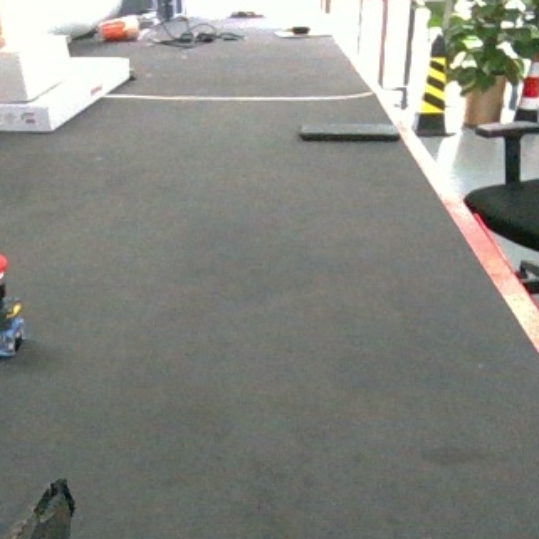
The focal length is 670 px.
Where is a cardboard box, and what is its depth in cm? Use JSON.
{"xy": [15, 73], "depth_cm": 112.1}
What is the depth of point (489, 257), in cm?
73.0
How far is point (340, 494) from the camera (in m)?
0.406
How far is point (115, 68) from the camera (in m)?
1.489
